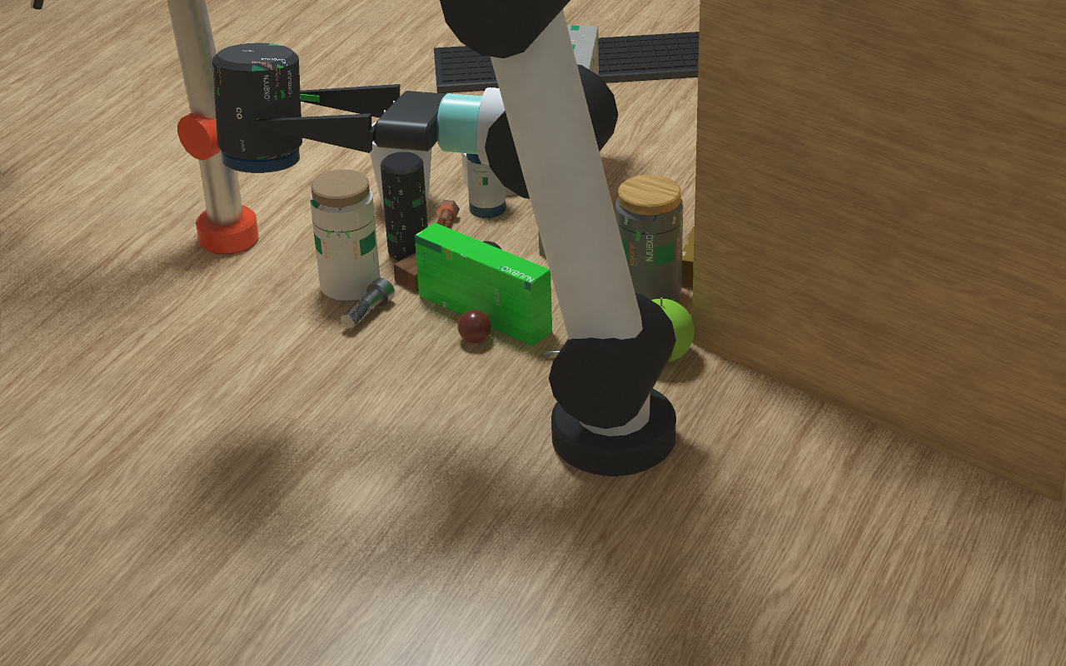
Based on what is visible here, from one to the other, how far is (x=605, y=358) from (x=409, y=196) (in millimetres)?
487

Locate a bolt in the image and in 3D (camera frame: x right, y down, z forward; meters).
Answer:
(447, 212), at (-0.111, -0.156, 2.347)

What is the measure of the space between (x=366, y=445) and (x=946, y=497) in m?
0.62

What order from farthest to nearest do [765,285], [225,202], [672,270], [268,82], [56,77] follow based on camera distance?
[56,77] > [225,202] > [672,270] > [765,285] > [268,82]

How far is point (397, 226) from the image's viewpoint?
225.5cm

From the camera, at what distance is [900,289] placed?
187.5 centimetres

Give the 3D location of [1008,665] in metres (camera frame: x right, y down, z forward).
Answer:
(0.441, 0.309, 1.677)

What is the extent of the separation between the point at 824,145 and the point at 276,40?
48.68 inches

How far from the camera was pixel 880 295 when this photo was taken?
1896 mm

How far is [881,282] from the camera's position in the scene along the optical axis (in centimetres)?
188.8

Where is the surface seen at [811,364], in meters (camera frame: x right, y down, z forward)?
(0.309, 0.035, 2.008)

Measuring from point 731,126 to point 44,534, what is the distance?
2.748 feet

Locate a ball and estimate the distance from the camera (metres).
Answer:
(474, 326), 2.108 metres

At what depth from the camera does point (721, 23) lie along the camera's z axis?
1871mm

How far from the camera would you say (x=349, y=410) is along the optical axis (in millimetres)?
2033

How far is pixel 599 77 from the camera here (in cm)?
185.5

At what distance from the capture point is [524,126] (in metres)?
1.75

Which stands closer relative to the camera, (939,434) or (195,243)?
(939,434)

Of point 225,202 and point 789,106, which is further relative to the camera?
point 225,202
